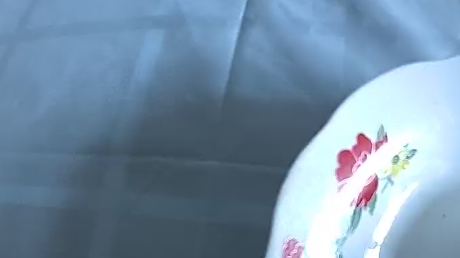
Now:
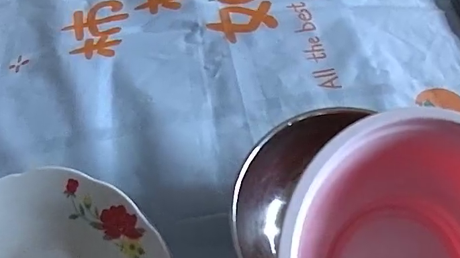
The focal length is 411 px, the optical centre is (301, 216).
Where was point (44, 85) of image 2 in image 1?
out of view
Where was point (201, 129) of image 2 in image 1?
out of view
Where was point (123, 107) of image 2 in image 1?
out of view
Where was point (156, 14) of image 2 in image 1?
out of view
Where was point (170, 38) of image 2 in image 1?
out of view
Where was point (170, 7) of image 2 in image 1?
out of view
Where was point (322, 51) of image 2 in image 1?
out of view
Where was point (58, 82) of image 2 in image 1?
out of view
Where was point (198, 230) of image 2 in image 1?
out of view
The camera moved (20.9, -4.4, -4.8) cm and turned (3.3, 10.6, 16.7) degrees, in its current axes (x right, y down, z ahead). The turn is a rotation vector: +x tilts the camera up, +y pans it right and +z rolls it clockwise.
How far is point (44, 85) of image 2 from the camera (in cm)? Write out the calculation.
Match in image 1: out of view, so can't triangulate
Estimated depth ≈ 27.8 cm
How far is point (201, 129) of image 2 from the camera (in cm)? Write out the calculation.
Match in image 1: out of view, so can't triangulate
Estimated depth ≈ 27.9 cm
